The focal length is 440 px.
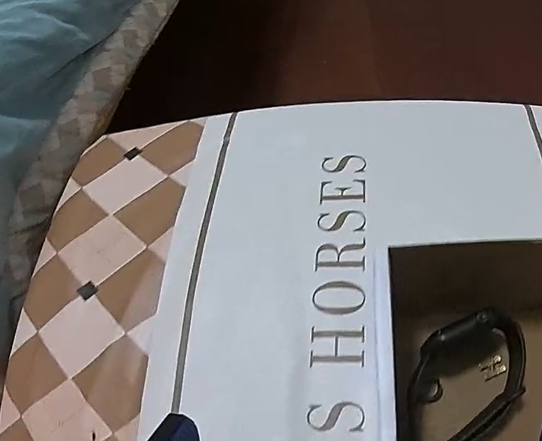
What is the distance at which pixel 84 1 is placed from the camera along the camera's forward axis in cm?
43.3

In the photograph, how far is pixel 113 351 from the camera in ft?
0.821

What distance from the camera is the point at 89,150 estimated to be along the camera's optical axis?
0.373 metres

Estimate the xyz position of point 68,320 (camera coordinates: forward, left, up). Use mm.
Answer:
(273, 143, -61)

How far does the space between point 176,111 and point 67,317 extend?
2.990ft

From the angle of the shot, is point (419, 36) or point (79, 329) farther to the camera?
point (419, 36)

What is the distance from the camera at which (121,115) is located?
1.168 m

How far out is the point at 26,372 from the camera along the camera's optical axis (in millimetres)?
259

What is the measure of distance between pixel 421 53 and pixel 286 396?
3.513 ft

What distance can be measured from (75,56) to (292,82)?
0.715 metres

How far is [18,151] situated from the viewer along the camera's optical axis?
34.3 centimetres

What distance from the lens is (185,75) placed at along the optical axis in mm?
1203

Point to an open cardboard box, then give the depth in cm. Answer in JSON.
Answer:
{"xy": [384, 414], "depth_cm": 12.9}

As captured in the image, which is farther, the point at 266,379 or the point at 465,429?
the point at 266,379

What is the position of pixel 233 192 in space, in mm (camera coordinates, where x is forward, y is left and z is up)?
(297, 26, 19)

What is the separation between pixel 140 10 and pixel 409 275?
0.580 metres

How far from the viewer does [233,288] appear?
0.254 meters

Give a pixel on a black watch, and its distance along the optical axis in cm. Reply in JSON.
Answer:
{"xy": [467, 385], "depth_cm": 18.8}

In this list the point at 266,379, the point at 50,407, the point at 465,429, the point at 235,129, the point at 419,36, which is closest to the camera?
the point at 465,429
